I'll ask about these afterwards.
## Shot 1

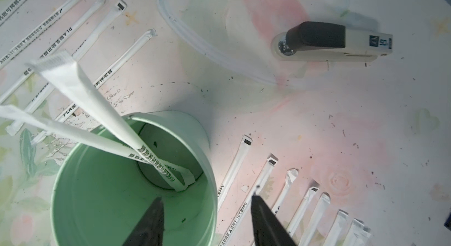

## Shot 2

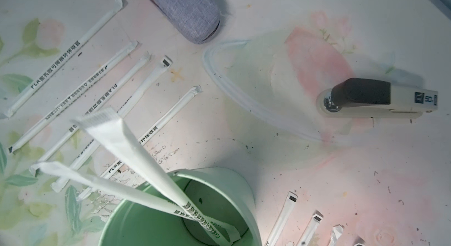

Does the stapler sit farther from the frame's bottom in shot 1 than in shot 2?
yes
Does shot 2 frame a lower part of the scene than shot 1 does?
no
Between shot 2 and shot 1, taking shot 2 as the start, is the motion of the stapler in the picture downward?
no
